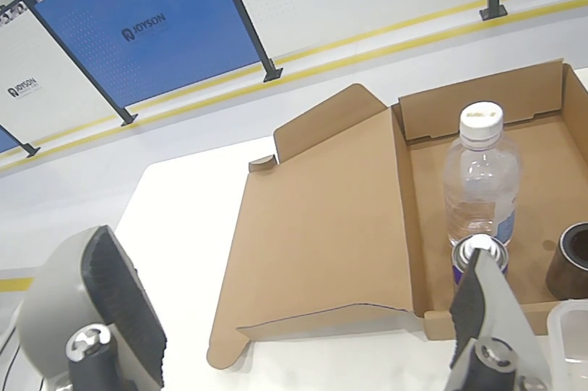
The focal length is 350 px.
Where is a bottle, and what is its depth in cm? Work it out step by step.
Location: (482, 161)
Edges: (443, 173), (519, 173)
Apparent span = 519 - 443 = 76 px
Real span: about 6.0 cm
Distance from the camera = focal length * real span / apparent span = 350 * 6.0 / 76 = 27.6 cm
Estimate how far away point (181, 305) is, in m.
0.510
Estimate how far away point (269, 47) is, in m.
2.484
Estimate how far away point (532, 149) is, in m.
0.434
